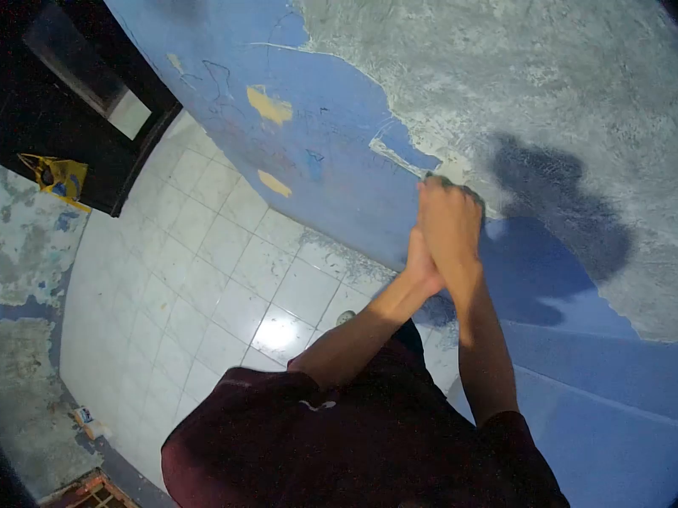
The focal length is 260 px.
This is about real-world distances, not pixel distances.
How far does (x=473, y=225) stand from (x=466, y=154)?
91 millimetres

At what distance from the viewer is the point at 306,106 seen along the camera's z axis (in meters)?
0.36

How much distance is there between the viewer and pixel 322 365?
393 mm

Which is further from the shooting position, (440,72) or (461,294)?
(461,294)

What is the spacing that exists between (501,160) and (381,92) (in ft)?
0.54

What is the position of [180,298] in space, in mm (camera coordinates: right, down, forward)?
(-1025, 281, 1442)

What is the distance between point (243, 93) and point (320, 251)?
1.11 metres

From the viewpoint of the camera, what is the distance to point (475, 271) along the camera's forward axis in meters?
0.28

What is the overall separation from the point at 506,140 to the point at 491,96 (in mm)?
60

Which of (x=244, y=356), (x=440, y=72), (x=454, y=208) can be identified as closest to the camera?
(x=440, y=72)

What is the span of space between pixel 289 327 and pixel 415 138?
129.5 cm

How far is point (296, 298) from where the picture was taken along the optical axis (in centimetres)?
144.7

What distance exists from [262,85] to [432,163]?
0.30 m

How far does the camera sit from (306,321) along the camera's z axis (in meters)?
1.42

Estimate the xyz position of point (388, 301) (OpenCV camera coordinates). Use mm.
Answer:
(71, 69, 366)

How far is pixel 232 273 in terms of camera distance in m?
1.47

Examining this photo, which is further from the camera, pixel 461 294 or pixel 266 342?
pixel 266 342

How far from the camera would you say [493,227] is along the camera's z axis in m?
0.39

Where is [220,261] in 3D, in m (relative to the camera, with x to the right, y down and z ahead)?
(-0.729, 0.044, 1.482)

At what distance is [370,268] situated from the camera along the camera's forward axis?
143.8cm

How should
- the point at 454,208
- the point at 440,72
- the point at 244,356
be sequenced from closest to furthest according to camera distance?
the point at 440,72, the point at 454,208, the point at 244,356

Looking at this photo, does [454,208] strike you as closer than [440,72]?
No

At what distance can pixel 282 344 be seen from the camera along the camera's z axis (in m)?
1.39
